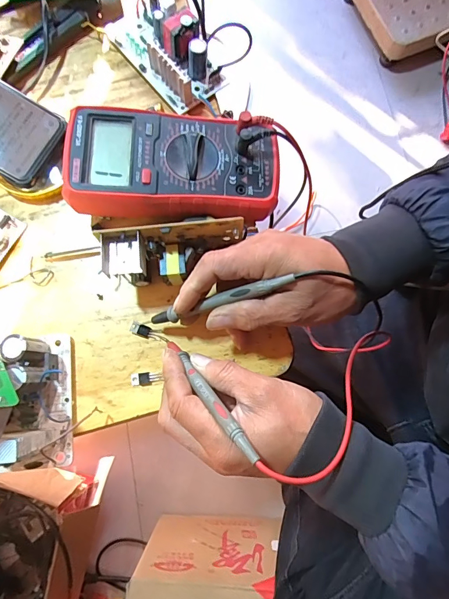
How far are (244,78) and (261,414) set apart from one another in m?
0.98

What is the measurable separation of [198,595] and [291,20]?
4.250ft

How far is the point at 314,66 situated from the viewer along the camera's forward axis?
1.01 meters

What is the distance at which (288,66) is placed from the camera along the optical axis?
1.00m

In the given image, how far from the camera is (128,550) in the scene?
2.629 ft

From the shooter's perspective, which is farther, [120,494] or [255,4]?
[255,4]

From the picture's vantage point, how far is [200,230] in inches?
11.94

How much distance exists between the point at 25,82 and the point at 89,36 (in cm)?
8.1

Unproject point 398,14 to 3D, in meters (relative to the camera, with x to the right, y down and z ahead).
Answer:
(0.432, -0.707, 0.941)

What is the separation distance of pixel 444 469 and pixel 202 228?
0.797 feet

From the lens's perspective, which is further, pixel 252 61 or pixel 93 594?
pixel 252 61

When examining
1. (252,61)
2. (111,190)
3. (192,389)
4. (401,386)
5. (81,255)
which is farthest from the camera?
(252,61)

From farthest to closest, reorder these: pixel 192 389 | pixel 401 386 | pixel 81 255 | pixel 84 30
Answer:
pixel 401 386 → pixel 84 30 → pixel 81 255 → pixel 192 389

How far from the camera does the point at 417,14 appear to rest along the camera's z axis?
3.088ft

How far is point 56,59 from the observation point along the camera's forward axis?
0.39 meters

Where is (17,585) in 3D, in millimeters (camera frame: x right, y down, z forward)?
(-406, 563, 745)

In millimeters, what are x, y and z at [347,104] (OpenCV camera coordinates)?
(325, -515, 1001)

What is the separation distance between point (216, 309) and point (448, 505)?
0.20 meters

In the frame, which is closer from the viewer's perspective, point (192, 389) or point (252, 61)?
point (192, 389)

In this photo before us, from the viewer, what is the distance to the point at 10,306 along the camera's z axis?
34.2 cm

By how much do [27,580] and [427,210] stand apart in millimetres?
960

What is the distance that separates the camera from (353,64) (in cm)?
101.7

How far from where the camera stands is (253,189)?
12.88 inches
